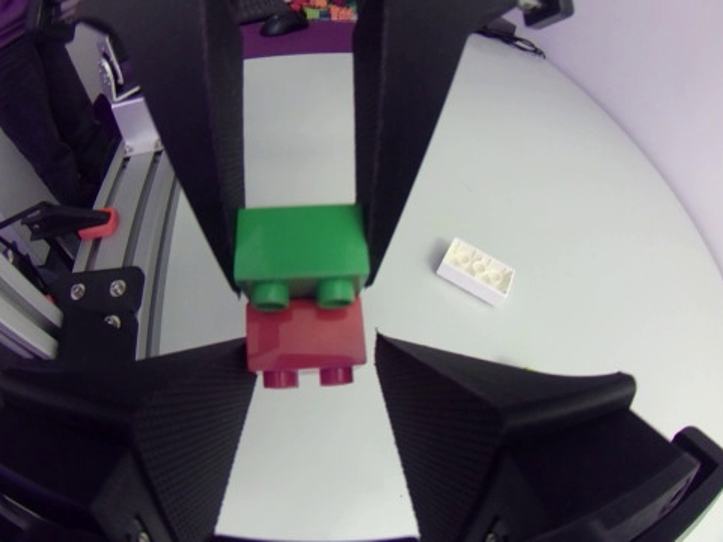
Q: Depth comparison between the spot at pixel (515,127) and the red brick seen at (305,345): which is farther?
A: the spot at pixel (515,127)
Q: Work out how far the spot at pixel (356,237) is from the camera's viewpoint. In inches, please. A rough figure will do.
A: The spot at pixel (356,237) sits about 3 in away.
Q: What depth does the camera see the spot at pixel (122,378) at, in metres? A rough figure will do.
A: Roughly 0.06 m from the viewpoint.
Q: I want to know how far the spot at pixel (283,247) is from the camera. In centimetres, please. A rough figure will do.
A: About 8 cm.
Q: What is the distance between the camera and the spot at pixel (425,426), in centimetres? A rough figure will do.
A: It's about 9 cm away.
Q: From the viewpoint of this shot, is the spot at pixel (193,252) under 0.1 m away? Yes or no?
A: No.
